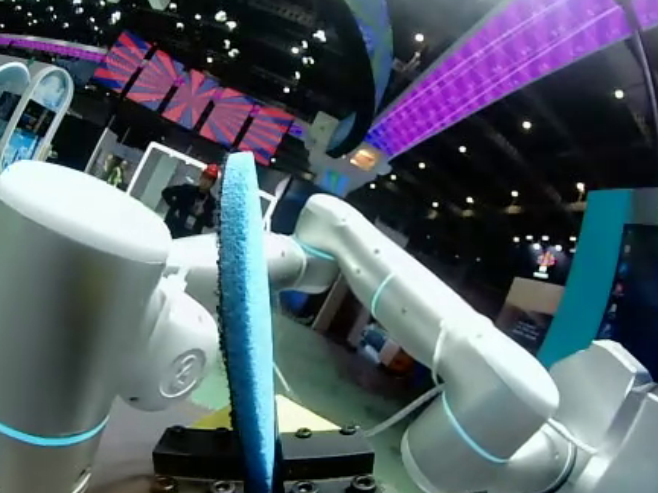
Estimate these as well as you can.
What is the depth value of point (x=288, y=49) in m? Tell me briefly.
Point (x=288, y=49) has a depth from the camera of 5.1 metres.
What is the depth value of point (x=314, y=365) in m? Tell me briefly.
Point (x=314, y=365) has a depth from the camera of 4.2 metres.
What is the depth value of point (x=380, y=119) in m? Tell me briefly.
Point (x=380, y=119) has a depth from the camera of 5.2 metres.
